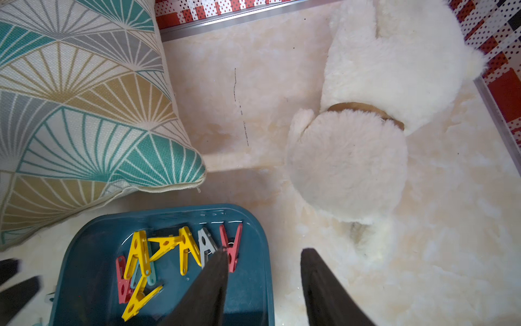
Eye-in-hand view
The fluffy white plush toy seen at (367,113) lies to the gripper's right.
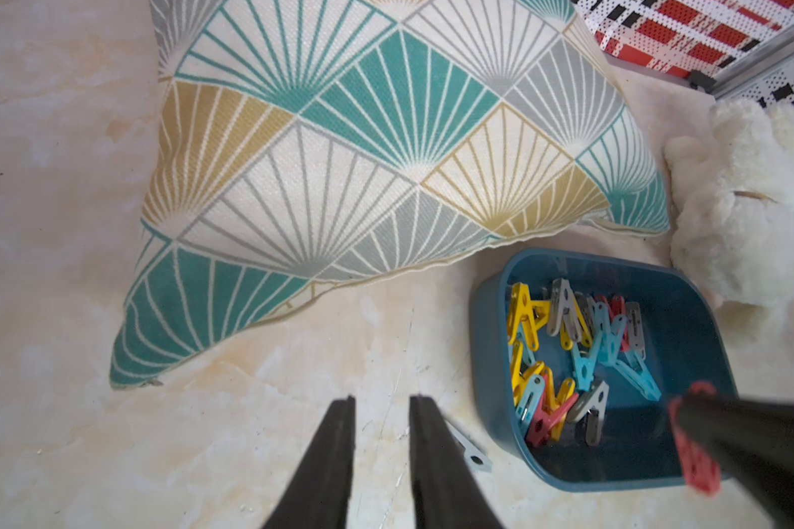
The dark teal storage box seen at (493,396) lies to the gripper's right.
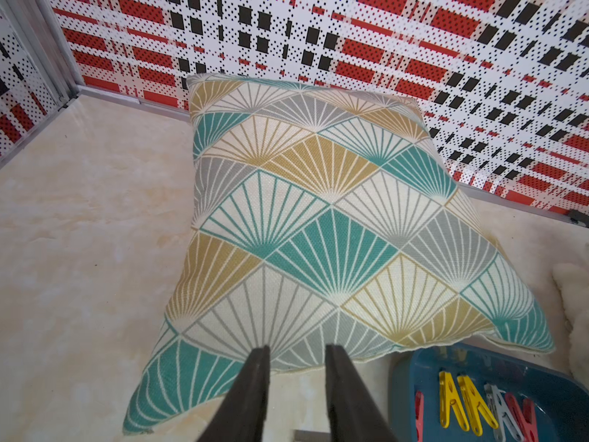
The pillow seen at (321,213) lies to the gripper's right.
